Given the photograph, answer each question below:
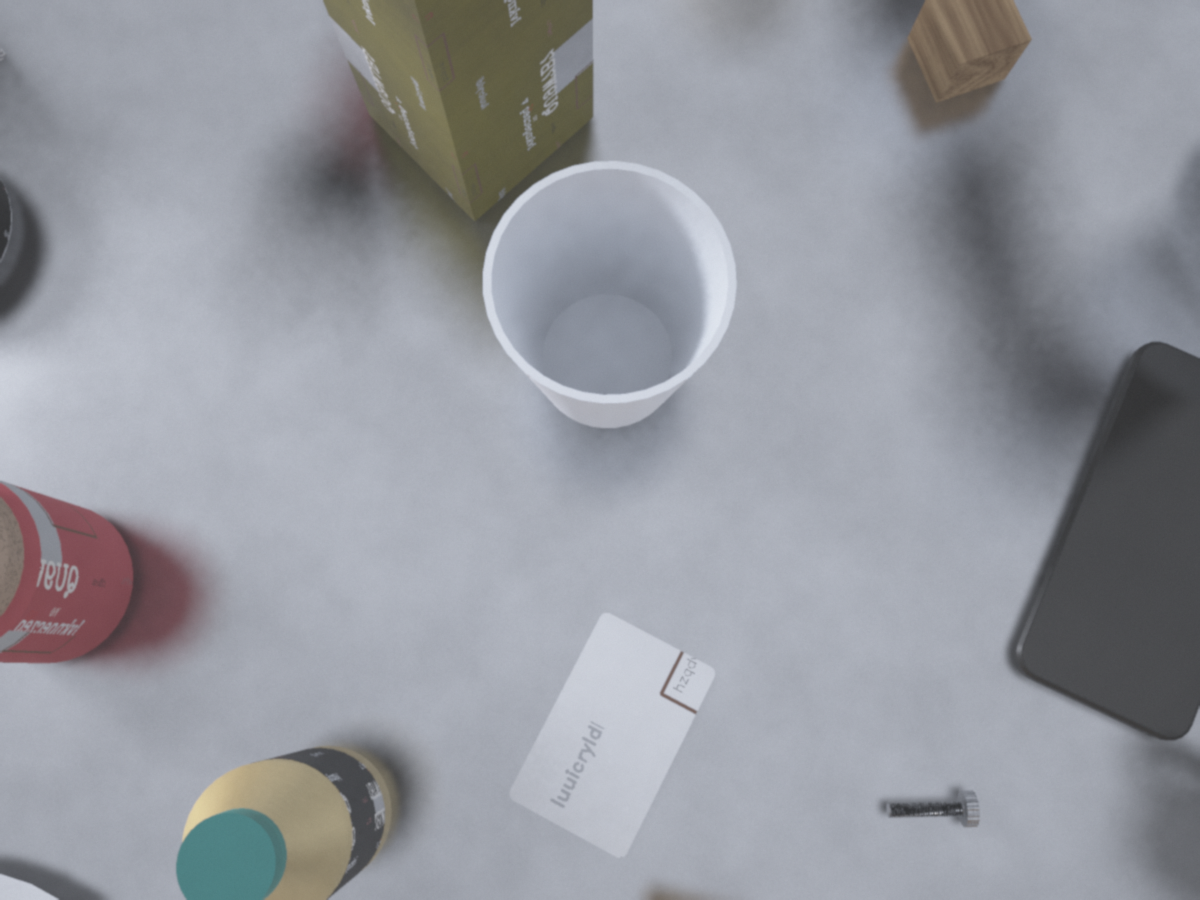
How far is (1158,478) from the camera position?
49.8 cm

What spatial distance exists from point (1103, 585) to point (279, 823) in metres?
0.340

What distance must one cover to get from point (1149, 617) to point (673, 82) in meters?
0.314

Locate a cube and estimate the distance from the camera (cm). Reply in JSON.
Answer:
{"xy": [967, 43], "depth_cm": 50.7}

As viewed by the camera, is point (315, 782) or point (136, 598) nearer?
point (315, 782)

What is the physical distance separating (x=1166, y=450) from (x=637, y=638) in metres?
0.240

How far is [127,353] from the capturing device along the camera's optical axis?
516 mm

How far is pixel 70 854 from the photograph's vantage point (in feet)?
1.563

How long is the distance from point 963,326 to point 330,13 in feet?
0.974

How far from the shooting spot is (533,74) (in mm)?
455

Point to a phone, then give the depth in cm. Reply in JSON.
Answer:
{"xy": [1129, 560], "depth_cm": 49.1}

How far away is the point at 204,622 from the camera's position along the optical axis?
1.621 feet

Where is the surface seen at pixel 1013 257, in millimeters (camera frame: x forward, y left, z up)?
(525, -186, 87)

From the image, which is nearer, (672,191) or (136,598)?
(672,191)

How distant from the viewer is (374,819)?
17.46 inches

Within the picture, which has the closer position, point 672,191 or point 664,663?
point 672,191

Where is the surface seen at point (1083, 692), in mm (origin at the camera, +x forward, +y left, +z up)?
(481, -199, -100)

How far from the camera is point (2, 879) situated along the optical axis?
461 millimetres

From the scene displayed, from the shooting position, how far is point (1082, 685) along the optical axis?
482 mm
